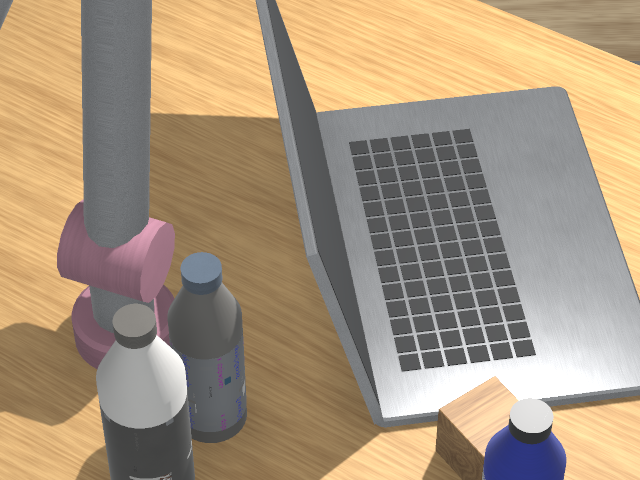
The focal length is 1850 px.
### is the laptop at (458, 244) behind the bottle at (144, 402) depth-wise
Yes

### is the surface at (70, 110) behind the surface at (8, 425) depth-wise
Yes

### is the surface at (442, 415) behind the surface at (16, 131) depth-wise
No

